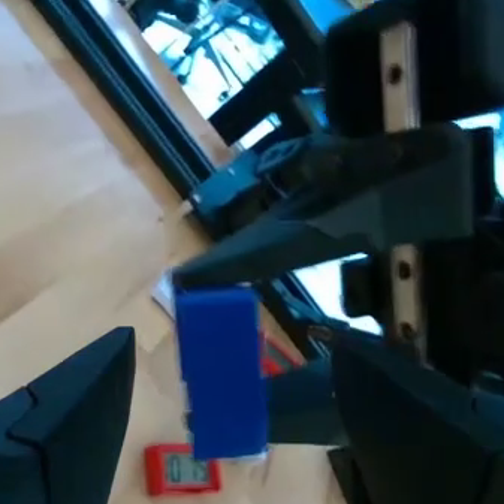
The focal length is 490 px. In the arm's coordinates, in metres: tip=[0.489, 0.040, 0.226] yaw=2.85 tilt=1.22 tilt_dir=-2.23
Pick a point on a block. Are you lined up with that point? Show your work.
Block: pixel (220, 371)
Where the gripper would land, going straight down: (231, 349)
Offset right in the image: about 0.000 m
Offset up in the image: about -0.004 m
Image right, in the arm's axes = (cos(yaw), sin(yaw)) = (cos(2.85), sin(2.85)) = (-0.958, 0.287)
Image up, in the arm's axes = (-sin(yaw), cos(yaw)) = (-0.287, -0.958)
Move = offset right * image right + offset up * image up = 0.000 * (-0.958, 0.287) + (-0.004) * (-0.287, -0.958) = (0.001, 0.004) m
Goal = tip + move = (0.489, 0.040) + (0.001, 0.004) = (0.490, 0.044) m
Length of the move = sqrt(0.001^2 + 0.004^2) = 0.004 m
Lined up (within 0.02 m)? 0.004 < 0.02, so yes
